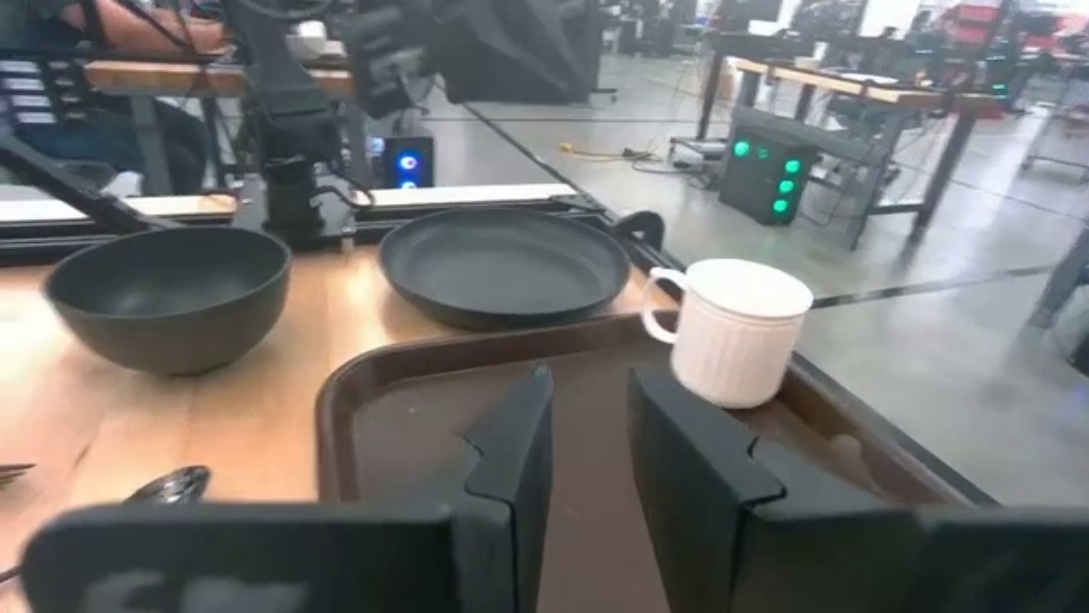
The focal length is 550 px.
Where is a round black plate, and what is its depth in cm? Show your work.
Position in the image: (494, 266)
Edges: (383, 269), (628, 269)
Span in pixels = 628 - 383 = 245 px
Actual span ~ 23.9 cm
Distance from the camera = focal length * actual span / span in pixels = 550 * 23.9 / 245 = 53.7 cm
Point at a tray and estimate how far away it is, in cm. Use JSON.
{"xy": [410, 392], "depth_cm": 40.3}
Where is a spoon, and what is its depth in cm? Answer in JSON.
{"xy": [179, 487], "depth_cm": 29.4}
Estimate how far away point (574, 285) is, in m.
0.565
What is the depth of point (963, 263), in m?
3.075
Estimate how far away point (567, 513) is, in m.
0.322
